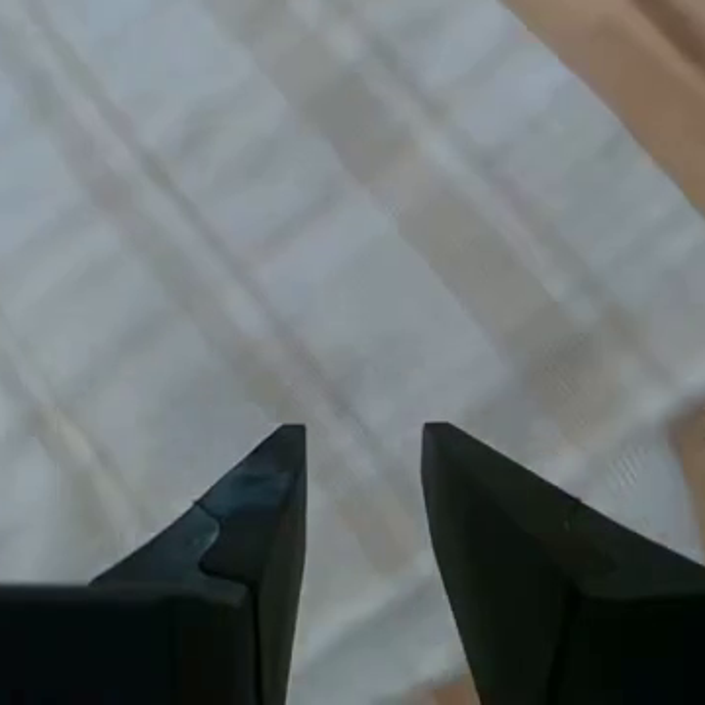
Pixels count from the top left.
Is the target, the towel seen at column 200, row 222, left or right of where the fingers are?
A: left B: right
A

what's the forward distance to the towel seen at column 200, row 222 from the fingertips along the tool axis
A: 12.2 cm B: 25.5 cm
A

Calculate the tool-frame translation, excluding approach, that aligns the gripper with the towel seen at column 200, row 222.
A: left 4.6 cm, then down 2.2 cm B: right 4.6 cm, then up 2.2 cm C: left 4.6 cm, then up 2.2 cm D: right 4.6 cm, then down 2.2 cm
C

